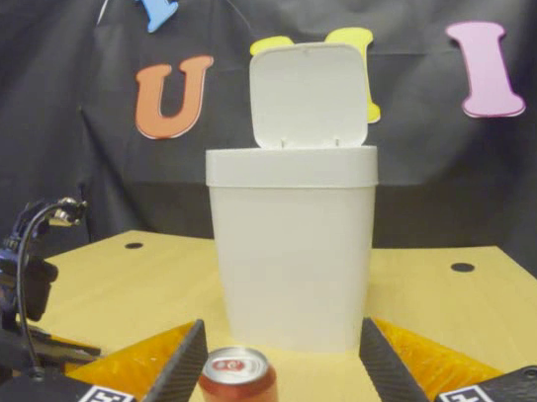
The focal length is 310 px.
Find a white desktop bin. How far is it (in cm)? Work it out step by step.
Location: (293, 187)
Endpoints: (211, 197), (374, 197)
Size in pixels = 374 - 211 = 163 px
True size: about 18.4 cm
Depth = focal length * true size / size in pixels = 310 * 18.4 / 163 = 35.0 cm
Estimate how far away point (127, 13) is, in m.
1.001
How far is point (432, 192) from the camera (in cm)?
73.1
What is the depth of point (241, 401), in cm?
17.4
